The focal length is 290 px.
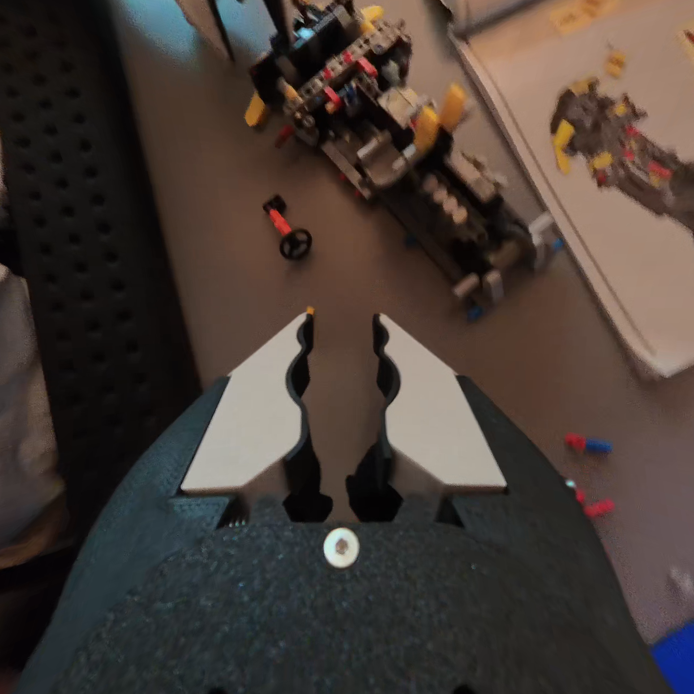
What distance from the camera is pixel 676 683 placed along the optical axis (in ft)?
0.472

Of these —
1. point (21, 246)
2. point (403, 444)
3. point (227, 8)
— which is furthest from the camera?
point (227, 8)

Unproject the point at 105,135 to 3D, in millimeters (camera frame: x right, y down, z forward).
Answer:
(-172, -150, 207)

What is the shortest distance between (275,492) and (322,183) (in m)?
0.206

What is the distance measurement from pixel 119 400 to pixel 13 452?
0.080 m

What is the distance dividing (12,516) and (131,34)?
14.64 inches

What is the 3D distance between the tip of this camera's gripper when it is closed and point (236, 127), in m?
0.184

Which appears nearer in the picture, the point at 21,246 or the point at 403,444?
the point at 403,444

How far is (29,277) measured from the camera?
7.96 inches

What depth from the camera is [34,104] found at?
0.213m

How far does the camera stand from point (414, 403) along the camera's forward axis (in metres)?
0.084

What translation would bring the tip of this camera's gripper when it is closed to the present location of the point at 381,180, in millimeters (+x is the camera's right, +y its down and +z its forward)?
(23, -92, 34)

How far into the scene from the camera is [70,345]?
0.637ft

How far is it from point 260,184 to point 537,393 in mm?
237

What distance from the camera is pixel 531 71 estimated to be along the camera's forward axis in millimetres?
194

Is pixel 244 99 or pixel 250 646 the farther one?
pixel 244 99

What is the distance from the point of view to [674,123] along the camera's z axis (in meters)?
0.184

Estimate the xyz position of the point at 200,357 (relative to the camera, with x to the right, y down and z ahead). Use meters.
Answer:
(-0.104, 0.007, 0.206)

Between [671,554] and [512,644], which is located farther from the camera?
[671,554]

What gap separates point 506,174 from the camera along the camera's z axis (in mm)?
195

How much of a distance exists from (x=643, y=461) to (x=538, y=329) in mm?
96

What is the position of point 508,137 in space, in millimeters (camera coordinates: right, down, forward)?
(108, -141, 195)

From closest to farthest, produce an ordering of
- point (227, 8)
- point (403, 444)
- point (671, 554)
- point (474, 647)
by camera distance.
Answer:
point (474, 647)
point (403, 444)
point (671, 554)
point (227, 8)

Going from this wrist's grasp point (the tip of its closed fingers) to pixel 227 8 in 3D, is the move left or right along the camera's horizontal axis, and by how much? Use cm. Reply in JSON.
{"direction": "left", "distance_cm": 9.3}

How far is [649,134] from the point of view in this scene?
18.6cm

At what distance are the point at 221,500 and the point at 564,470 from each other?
20.1 centimetres

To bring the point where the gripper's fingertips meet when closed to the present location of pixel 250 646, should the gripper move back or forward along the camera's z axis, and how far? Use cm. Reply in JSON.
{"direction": "back", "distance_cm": 11.3}
